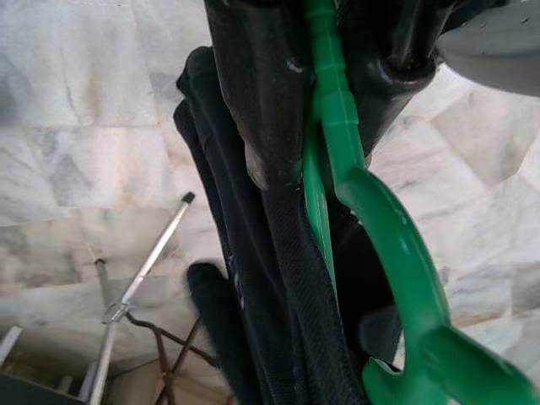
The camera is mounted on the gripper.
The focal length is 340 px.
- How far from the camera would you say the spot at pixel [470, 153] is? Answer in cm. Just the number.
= 93.5
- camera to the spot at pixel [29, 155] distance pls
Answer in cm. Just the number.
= 87.9
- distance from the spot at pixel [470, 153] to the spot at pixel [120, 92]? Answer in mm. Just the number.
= 943
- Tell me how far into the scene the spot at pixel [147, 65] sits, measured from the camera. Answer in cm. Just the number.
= 74.7
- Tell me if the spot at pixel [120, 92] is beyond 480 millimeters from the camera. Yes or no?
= yes
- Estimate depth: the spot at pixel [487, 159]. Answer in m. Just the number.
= 0.950
